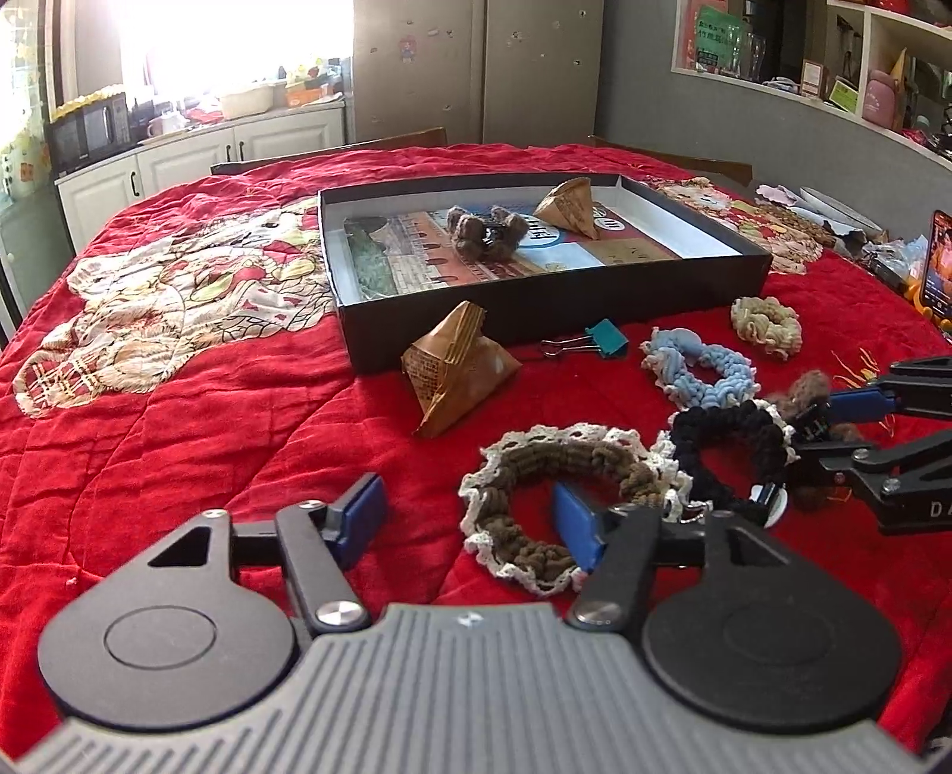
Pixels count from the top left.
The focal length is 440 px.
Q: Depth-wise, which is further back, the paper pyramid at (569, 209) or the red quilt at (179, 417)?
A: That's the paper pyramid.
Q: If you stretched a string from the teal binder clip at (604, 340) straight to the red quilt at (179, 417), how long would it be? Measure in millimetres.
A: 233 millimetres
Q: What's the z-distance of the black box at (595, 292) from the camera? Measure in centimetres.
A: The camera is 24.0 centimetres from the black box at (595, 292).
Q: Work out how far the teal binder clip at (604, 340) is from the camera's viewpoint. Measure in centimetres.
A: I'd estimate 24.1 centimetres.
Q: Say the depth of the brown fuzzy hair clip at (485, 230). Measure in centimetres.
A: Roughly 29.8 centimetres from the viewpoint.
